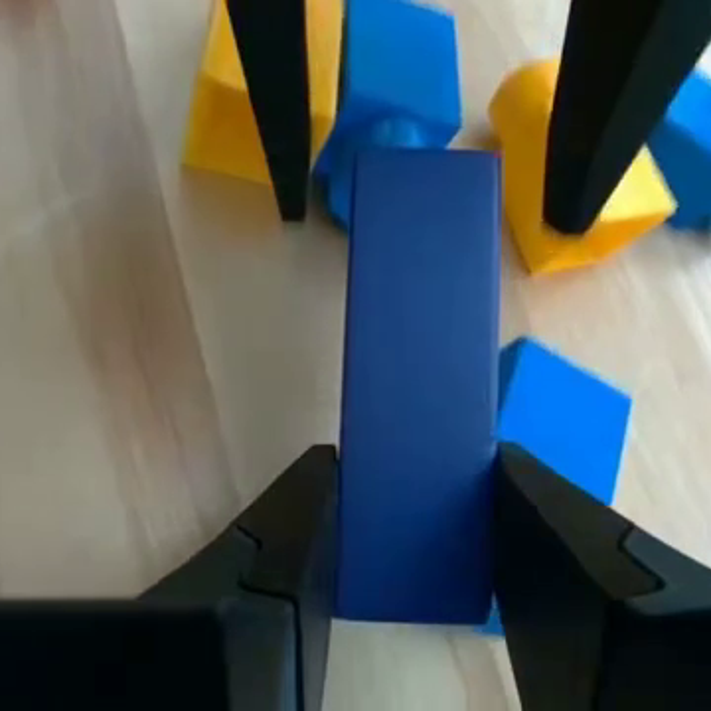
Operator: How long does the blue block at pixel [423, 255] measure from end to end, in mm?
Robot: 74 mm
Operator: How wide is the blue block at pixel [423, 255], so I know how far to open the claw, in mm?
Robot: 24 mm
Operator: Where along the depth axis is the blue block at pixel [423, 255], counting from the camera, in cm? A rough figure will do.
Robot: 10 cm
